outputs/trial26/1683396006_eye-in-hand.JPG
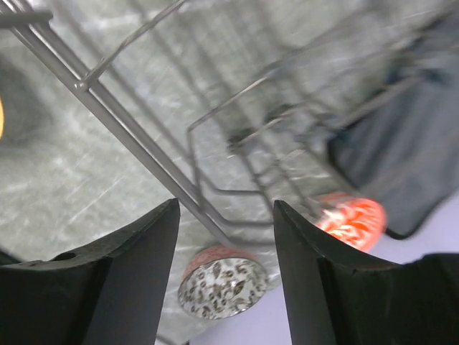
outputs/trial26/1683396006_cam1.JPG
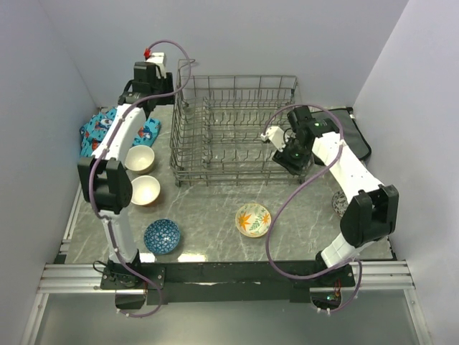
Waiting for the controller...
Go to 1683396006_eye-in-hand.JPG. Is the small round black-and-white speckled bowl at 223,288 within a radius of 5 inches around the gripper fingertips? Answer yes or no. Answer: No.
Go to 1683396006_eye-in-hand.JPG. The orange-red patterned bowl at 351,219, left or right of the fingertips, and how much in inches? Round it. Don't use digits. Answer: Right: seven inches.
